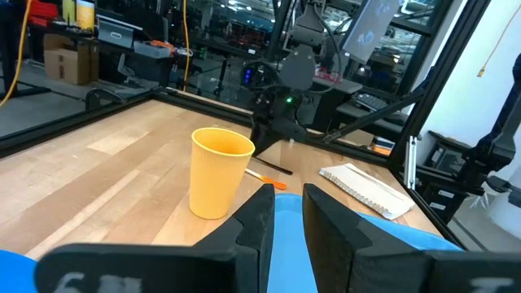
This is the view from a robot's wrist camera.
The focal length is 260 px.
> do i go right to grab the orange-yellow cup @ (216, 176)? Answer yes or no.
No
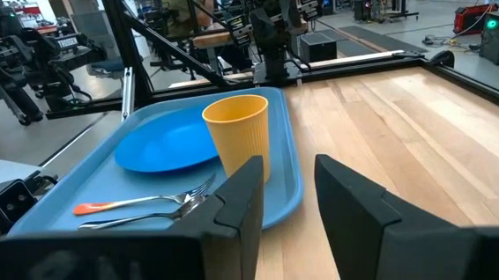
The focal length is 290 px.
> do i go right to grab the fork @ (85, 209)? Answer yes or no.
No
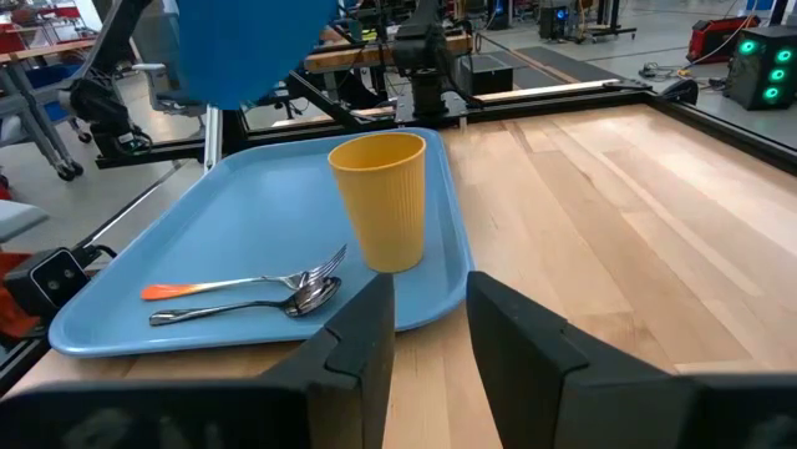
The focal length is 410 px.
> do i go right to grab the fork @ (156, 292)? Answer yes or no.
No
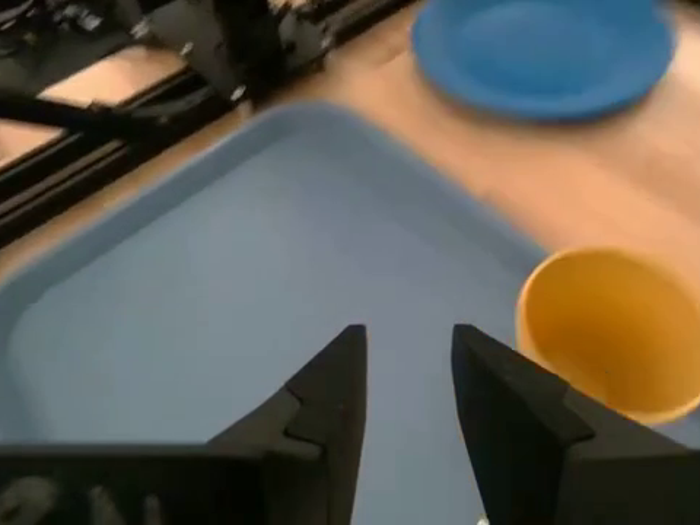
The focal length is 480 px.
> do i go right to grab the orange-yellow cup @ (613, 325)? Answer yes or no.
Yes
